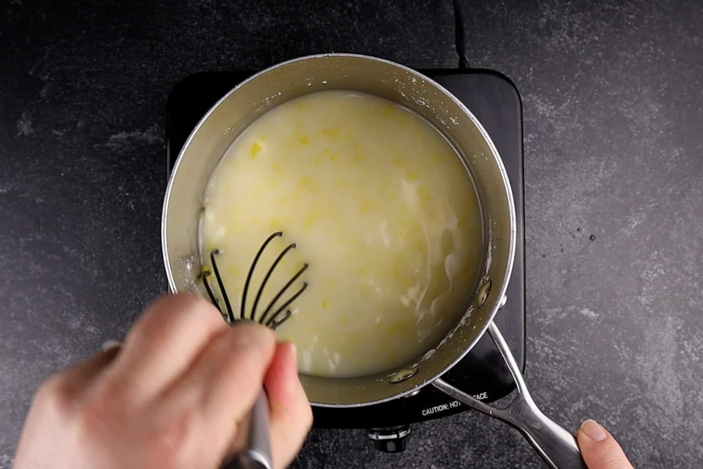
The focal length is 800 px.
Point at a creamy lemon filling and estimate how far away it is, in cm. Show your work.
Pixel: (347, 229)
Endpoints: (261, 117), (438, 341)
Span in pixels = √((438 − 261)² + (341 − 117)²) = 285 px
Physical span ≈ 17.8 cm
Depth = focal length × physical span / span in pixels = 800 × 17.8 / 285 = 50.0 cm
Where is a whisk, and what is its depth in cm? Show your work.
Pixel: (253, 313)
Endpoints: (208, 294), (306, 283)
Span in pixels = √((306 − 208)² + (294 − 283)²) = 99 px
Physical span ≈ 6.1 cm
Depth = focal length × physical span / span in pixels = 800 × 6.1 / 99 = 49.3 cm
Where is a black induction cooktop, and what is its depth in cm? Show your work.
Pixel: (509, 319)
Endpoints: (248, 72), (495, 398)
Span in pixels = √((495 − 248)² + (398 − 72)²) = 409 px
Physical span ≈ 25.6 cm
Depth = focal length × physical span / span in pixels = 800 × 25.6 / 409 = 50.1 cm
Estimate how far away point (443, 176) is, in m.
0.501
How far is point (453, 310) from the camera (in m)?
0.505
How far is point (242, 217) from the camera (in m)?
0.501
